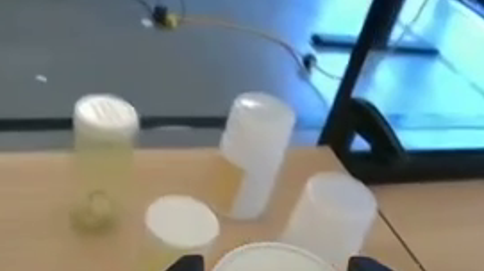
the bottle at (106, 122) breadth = 25 mm
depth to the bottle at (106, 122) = 244 mm
